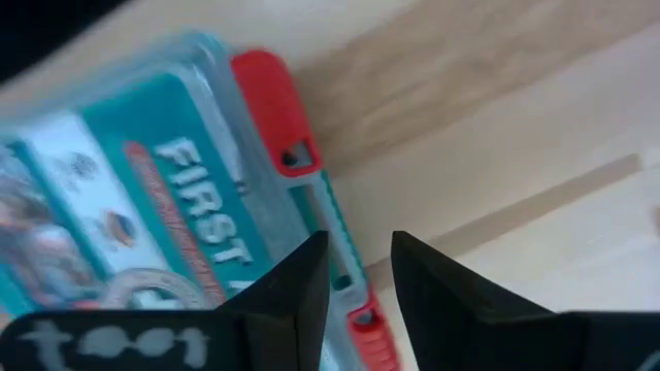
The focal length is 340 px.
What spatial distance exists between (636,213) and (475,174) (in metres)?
0.072

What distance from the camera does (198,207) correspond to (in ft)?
0.321

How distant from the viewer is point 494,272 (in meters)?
0.155

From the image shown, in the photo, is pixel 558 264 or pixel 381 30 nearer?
pixel 381 30

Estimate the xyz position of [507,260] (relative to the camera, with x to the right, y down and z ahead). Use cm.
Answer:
(8.1, 3.3, 15.2)

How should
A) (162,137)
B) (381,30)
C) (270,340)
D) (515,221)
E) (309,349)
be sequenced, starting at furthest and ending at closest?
(515,221) > (381,30) > (162,137) > (309,349) > (270,340)

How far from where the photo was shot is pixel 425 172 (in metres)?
0.140

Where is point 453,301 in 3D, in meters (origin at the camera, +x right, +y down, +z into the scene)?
(0.023, 0.022, 0.064)

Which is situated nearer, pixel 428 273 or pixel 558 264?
pixel 428 273

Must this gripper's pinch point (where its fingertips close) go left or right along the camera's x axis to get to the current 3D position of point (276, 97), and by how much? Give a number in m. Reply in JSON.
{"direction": "left", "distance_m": 0.026}

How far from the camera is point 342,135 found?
13.7 centimetres

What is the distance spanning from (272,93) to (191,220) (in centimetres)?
4.5

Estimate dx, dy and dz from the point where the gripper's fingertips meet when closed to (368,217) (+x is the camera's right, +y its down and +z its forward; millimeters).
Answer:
(6, -6, 39)

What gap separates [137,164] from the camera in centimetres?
9.4

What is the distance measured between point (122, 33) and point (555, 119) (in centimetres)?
17.3

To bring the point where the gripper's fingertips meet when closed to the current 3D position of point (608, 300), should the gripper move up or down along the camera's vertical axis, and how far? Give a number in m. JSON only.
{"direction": "down", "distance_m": 0.034}

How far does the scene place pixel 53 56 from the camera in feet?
0.435

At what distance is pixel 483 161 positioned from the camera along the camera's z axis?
0.137m

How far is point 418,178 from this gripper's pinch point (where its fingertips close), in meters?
0.047

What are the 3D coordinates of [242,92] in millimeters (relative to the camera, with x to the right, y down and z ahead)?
(-25, -27, 91)

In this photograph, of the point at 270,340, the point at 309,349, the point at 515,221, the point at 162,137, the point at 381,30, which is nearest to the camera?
the point at 270,340

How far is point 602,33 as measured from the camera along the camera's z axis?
12.0 centimetres

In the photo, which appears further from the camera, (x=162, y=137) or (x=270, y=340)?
(x=162, y=137)

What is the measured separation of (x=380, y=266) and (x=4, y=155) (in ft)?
0.459

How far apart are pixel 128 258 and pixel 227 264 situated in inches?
1.26

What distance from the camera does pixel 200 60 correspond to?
88 millimetres

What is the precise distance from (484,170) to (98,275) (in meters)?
0.148
